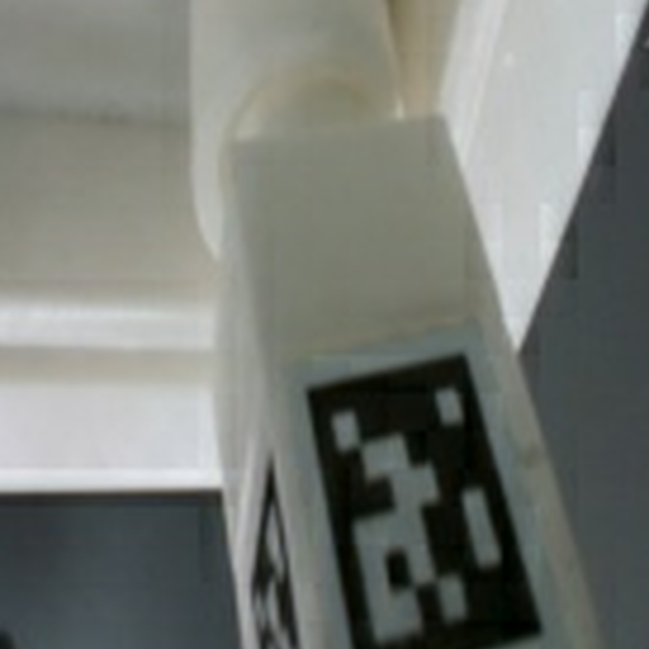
Between the surface at column 21, row 277 and the leg seen at column 386, row 499, the more distant from the lens is the surface at column 21, row 277.
Comparing the surface at column 30, row 35 with the surface at column 438, row 229, the object at greater depth is the surface at column 30, row 35.
The camera's distance to the surface at column 82, row 144 is greater than its distance to the surface at column 376, row 277 by 0.044m.
